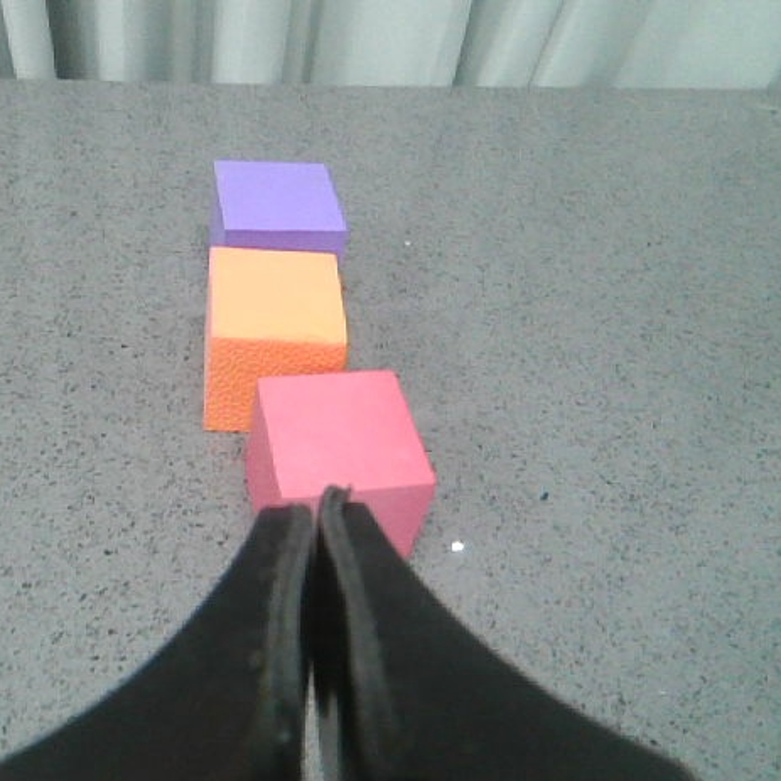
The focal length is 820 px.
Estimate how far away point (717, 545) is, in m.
0.372
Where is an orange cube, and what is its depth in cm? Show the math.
Position in the image: (274, 316)
Endpoints: (205, 338), (347, 343)
Span in the image = sqrt((347 - 205)**2 + (343 - 338)**2) = 142 px
Physical span ~ 5.9 cm
Distance = focal length * physical span / span in the image = 820 * 5.9 / 142 = 34.1 cm
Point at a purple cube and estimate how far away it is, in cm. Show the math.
Position in the image: (270, 206)
Endpoints: (215, 202), (340, 210)
Span in the image = sqrt((340 - 215)**2 + (210 - 202)**2) = 125 px
Physical span ~ 6.2 cm
Distance = focal length * physical span / span in the image = 820 * 6.2 / 125 = 40.7 cm
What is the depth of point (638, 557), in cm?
36.2
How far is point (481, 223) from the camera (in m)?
0.532
